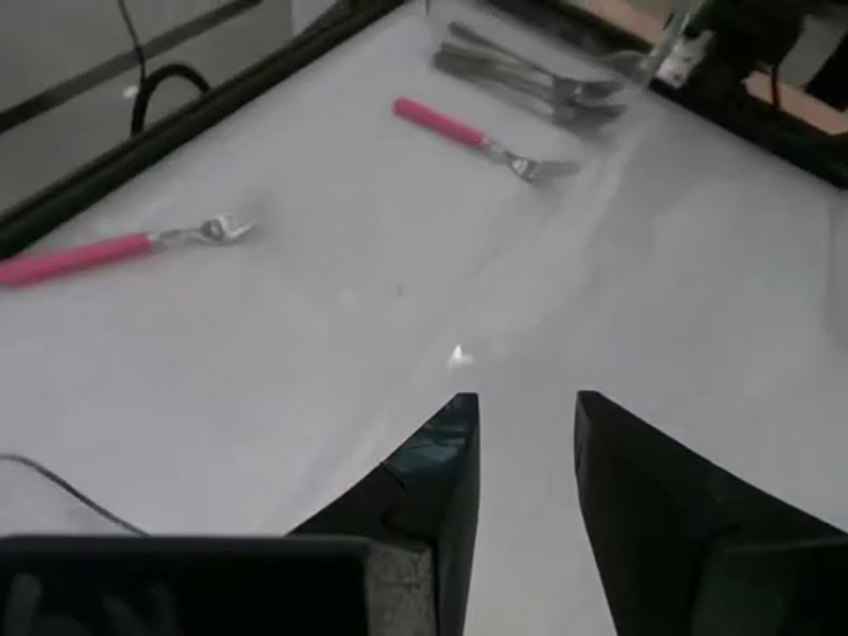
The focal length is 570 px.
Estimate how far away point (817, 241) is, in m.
0.593
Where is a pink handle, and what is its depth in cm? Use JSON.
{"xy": [23, 271], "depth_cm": 37.6}
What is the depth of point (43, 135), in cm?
154.4
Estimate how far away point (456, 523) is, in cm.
7.6
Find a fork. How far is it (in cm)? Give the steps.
Position in the image: (534, 170)
Edge pixels: (394, 111), (562, 176)
Size in pixels = sqrt((562 - 394)**2 + (176 - 111)**2) = 180 px
Actual size ~ 17.5 cm
Depth = focal length * actual size / size in pixels = 570 * 17.5 / 180 = 55.4 cm
